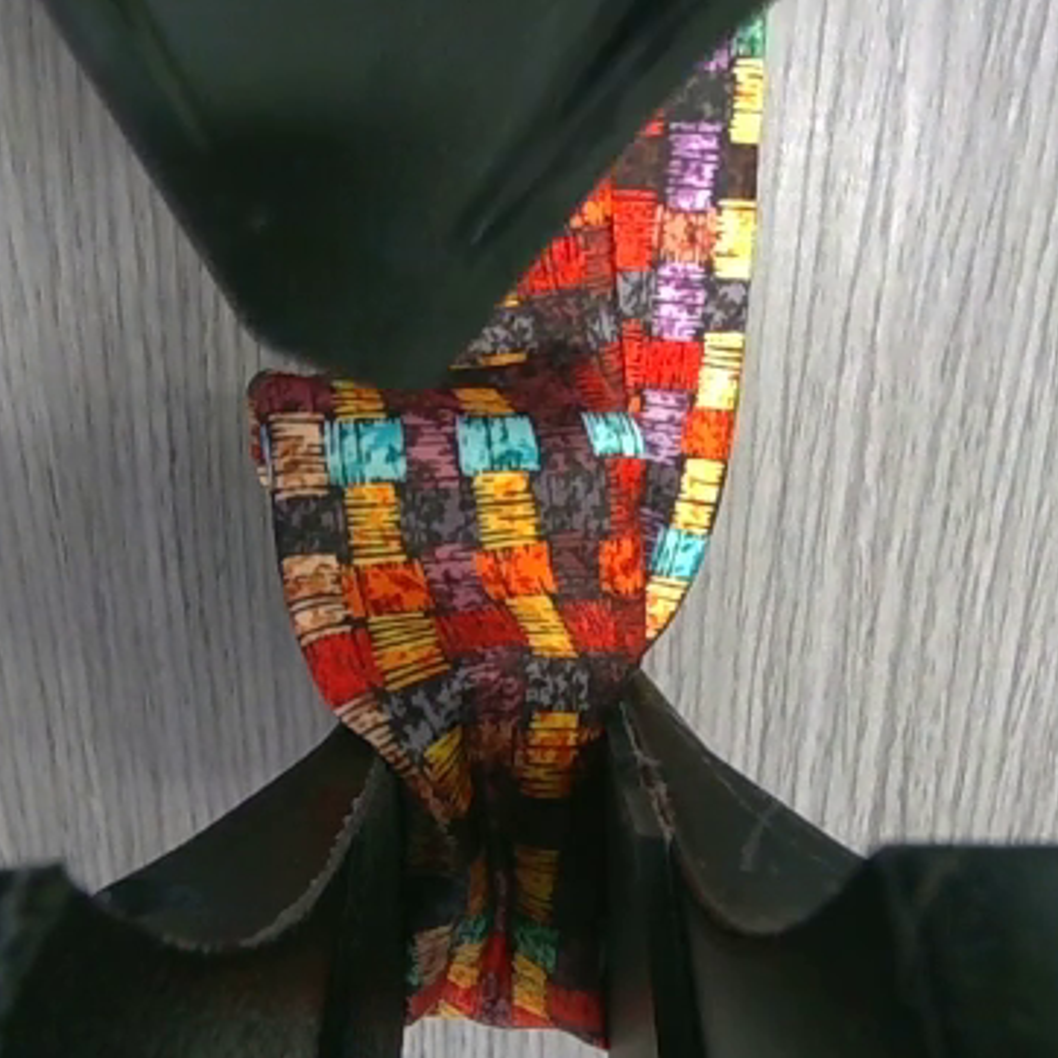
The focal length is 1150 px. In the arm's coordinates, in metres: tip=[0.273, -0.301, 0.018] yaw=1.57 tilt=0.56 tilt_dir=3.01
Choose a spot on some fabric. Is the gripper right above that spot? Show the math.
Fabric: at (492, 536)
Where the gripper would land: (517, 675)
Error right in the image ≈ -0.004 m
Error up in the image ≈ 0.029 m
Image right, in the arm's axes = (cos(yaw), sin(yaw)) = (cos(1.57), sin(1.57)) = (0.001, 1.000)
Image up, in the arm's axes = (-sin(yaw), cos(yaw)) = (-1.000, 0.001)
Move = error right · image right + error up · image up = -0.004 · (0.001, 1.000) + 0.029 · (-1.000, 0.001) = (-0.029, -0.004) m
Goal = tip + move = (0.273, -0.301) + (-0.029, -0.004) = (0.244, -0.305) m
Length of the move = √((-0.029)² + (-0.004)²) = 0.029 m
Lined up (within 0.02 m)? 0.029 ≥ 0.02, so no
